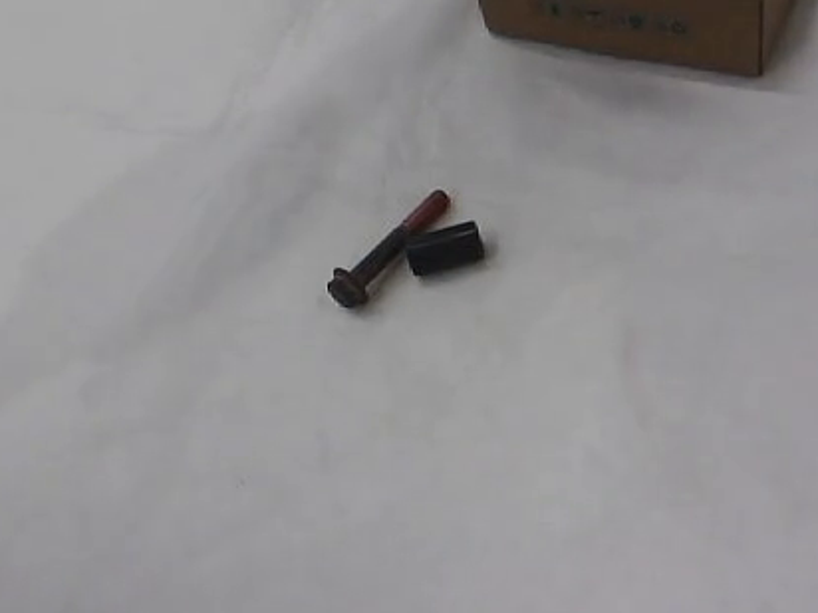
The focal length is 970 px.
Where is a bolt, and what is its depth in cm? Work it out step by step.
Pixel: (350, 284)
Endpoints: (336, 300), (444, 192)
Span in the image = √((444 − 336)² + (300 − 192)²) = 153 px
Actual span ≈ 7.5 cm
Depth = focal length × actual span / span in the image = 970 × 7.5 / 153 = 47.5 cm
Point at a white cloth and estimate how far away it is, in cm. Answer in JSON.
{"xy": [787, 423], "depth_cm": 39.7}
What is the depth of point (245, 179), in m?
0.51
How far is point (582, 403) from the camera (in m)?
0.42
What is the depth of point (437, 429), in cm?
42.2
